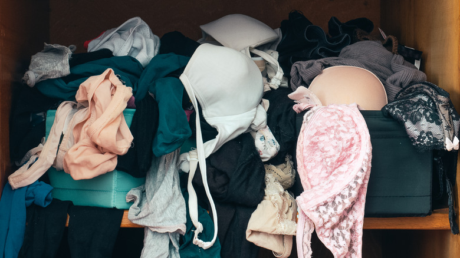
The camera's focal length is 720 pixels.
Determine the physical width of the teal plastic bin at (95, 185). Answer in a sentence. It measures about 0.19 m.
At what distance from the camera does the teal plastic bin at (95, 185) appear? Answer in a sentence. The teal plastic bin at (95, 185) sits about 1.28 m away.
